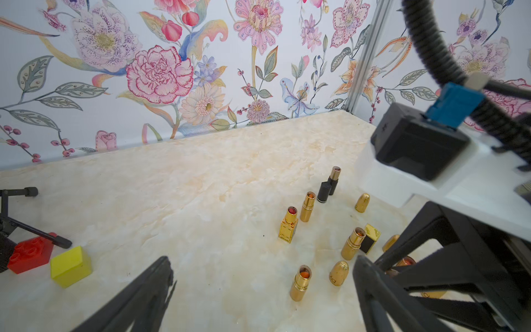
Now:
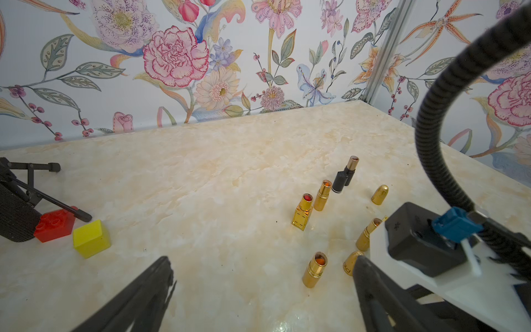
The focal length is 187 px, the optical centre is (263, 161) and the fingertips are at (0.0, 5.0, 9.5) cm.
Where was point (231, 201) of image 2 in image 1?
[218, 217]
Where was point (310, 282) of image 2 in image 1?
[297, 295]
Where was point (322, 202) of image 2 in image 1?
[308, 213]
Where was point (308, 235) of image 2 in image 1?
[295, 247]
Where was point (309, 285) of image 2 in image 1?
[296, 299]
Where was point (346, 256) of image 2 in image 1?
[331, 267]
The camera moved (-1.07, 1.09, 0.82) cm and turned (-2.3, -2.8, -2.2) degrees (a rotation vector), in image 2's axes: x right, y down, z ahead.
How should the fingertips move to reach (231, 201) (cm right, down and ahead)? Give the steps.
In image 1: (218, 217)
Lens distortion: small
Without the rotation = (218, 217) rotated by (2.3, 2.8, 2.2) degrees = (226, 207)
Disparity in y = 207 - 201 = 6 px, too small to triangulate
Estimated depth ≈ 34.7 cm
Right of the camera ≈ -5.9 cm
Down from the camera ≈ 7.0 cm
From the fingertips = (right, down, depth) - fingertips = (-5.9, 7.0, 34.7) - (0.0, 5.0, 9.5) = (-5.9, 2.0, 25.2) cm
Would the fingertips close on that exact spot? no
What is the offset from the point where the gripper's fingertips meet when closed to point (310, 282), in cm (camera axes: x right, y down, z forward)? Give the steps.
In image 1: (297, 295)
Lens distortion: small
Without the rotation = (297, 295) rotated by (2.3, 2.8, 2.2) degrees = (300, 286)
Disparity in x = 300 - 310 = -10 px
Pixels from centre = 300 - 263 = 37 px
Depth = (focal length · move right - pixels from centre · move ahead) / disparity = (187 · (-1.07) - 37 · 0.82) / (-10) = (-200.09 - 30.34) / (-10) = -230.43 / (-10) = 23.0 cm
Right of the camera ≈ 5.9 cm
Down from the camera ≈ 14.0 cm
From the fingertips = (right, down, depth) - fingertips = (5.9, 14.0, 23.0) - (0.0, 5.0, 9.5) = (5.9, 9.0, 13.5) cm
Would the fingertips close on that exact spot? no
